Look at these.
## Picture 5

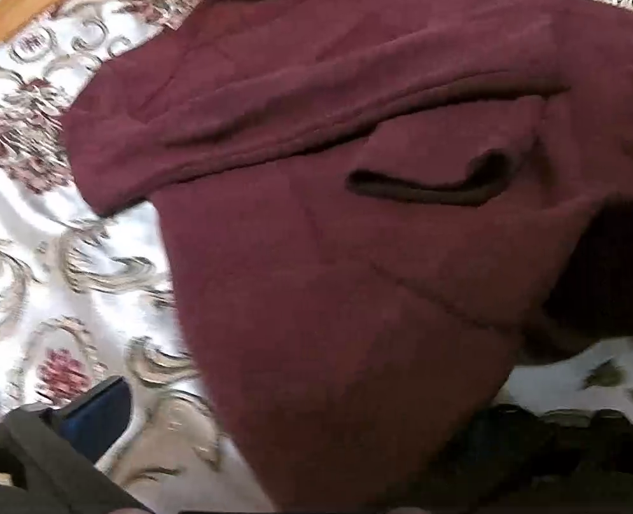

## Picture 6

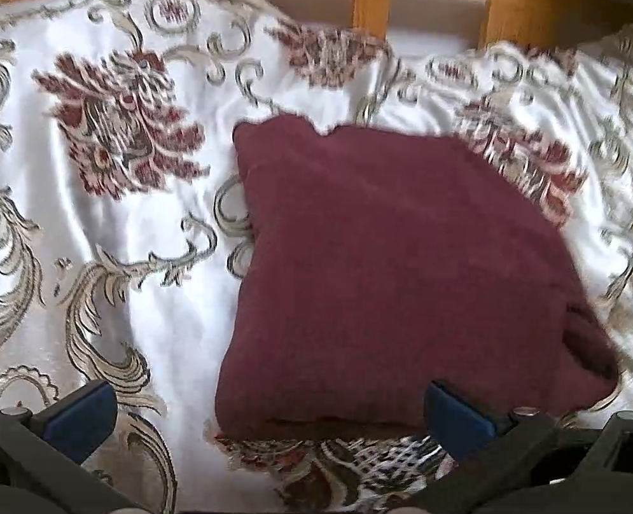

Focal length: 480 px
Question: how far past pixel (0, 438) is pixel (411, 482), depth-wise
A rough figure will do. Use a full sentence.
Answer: With pixel (0, 438) set to zero depth, pixel (411, 482) sits at 5 inches.

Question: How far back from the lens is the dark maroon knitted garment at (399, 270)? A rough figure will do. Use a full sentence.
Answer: In this image, the depth of the dark maroon knitted garment at (399, 270) is roughly 9 inches.

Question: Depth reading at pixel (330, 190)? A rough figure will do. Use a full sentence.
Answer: The picture puts pixel (330, 190) at a depth of 11 inches.

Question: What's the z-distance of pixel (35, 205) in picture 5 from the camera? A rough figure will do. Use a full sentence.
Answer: In camera coordinates, pixel (35, 205) in picture 5 has a depth of 12 inches.

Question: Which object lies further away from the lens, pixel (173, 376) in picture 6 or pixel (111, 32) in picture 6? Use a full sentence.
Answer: Comparing pixel (111, 32) in picture 6 and pixel (173, 376) in picture 6, the more distant object is pixel (111, 32) in picture 6.

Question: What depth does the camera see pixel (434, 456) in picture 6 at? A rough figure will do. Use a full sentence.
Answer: The range from the camera to pixel (434, 456) in picture 6 is 9 inches.

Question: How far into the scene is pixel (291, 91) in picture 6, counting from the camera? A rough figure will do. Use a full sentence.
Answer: The camera depth at pixel (291, 91) in picture 6 is 19 inches.

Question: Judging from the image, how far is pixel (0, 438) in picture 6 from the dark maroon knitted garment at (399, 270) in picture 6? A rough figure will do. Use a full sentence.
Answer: Taking depth into account, pixel (0, 438) in picture 6 and the dark maroon knitted garment at (399, 270) in picture 6 are 8 inches apart.

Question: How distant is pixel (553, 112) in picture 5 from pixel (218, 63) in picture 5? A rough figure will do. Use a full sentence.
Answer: The actual distance between pixel (218, 63) in picture 5 and pixel (553, 112) in picture 5 is close to 11 inches.

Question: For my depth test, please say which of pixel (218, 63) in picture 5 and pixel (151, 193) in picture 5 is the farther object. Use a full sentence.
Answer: Of the pair pixel (218, 63) in picture 5 and pixel (151, 193) in picture 5, the one farther out is pixel (218, 63) in picture 5.

